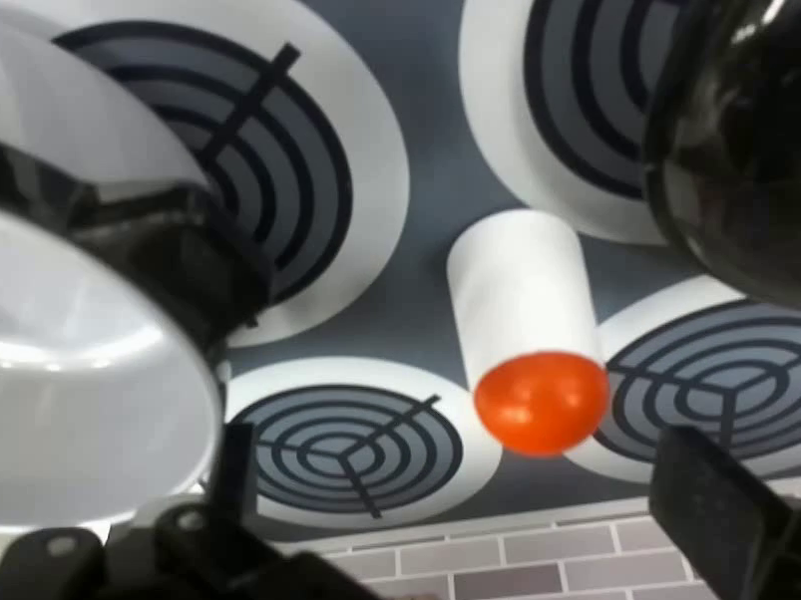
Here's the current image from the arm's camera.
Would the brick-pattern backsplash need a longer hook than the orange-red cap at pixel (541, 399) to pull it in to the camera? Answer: yes
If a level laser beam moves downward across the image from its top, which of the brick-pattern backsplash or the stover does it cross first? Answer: the stover
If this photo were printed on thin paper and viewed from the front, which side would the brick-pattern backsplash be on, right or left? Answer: right
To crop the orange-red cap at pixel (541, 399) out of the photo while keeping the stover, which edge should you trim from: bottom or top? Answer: bottom
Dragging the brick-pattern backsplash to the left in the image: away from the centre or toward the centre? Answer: toward the centre
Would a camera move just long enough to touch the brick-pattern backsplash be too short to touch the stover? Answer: no
